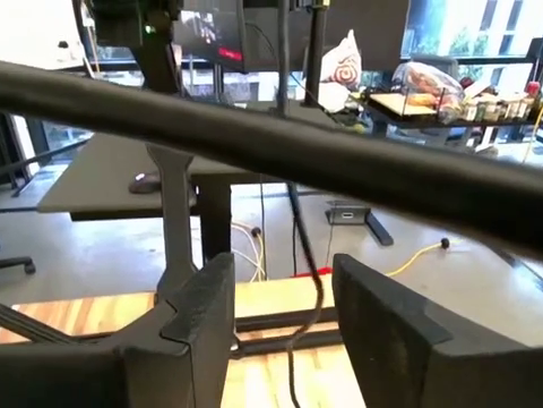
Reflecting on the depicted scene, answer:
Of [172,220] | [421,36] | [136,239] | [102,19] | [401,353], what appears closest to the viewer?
[401,353]

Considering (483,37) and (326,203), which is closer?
(326,203)

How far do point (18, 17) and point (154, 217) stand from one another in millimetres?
2294

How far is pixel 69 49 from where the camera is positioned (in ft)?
8.471

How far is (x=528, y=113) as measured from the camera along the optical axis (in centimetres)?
205.8

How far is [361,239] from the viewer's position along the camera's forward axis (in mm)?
2377

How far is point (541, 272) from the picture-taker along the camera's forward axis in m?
2.146

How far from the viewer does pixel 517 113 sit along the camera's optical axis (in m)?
2.046

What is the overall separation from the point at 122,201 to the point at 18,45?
2221 millimetres

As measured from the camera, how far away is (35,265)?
77.47 inches

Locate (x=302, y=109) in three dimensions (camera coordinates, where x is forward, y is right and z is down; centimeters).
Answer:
(126.0, 10.5, -32.4)

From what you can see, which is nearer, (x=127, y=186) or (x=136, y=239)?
(x=127, y=186)

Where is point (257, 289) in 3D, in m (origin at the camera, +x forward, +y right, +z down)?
(0.769, -0.031, 0.180)

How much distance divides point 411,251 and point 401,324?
2382 millimetres

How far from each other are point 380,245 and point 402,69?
3.624 feet

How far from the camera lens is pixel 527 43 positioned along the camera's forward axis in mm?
3468

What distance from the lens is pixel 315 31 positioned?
1176 millimetres

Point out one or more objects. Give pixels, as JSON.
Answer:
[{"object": "cord", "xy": [318, 305]}]
